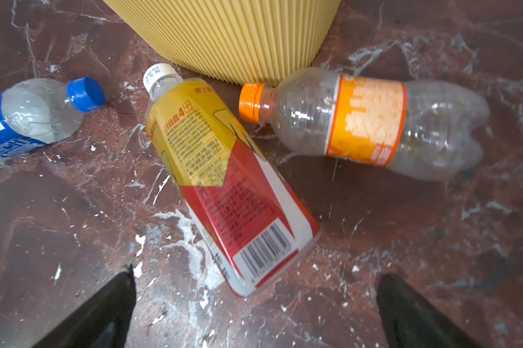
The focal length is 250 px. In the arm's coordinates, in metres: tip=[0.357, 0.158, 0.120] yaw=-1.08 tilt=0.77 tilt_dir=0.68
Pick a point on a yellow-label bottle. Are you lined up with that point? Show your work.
Yellow-label bottle: at (258, 227)
Going straight down, the gripper lands at: (265, 264)
Gap right in the picture: about -0.004 m
Gap up in the picture: about 0.018 m
Picture right, in the arm's axes = (cos(yaw), sin(yaw)) = (cos(-1.08), sin(-1.08)) = (0.471, -0.882)
Picture up, in the arm's axes = (-sin(yaw), cos(yaw)) = (0.882, 0.471)
Move = gap right * picture right + gap up * picture up = -0.004 * (0.471, -0.882) + 0.018 * (0.882, 0.471) = (0.014, 0.012) m
Goal = tip + move = (0.357, 0.158) + (0.014, 0.012) = (0.371, 0.170) m
Length of the move = sqrt(0.014^2 + 0.012^2) = 0.018 m
Lined up (within 0.02 m)? 0.018 < 0.02, so yes
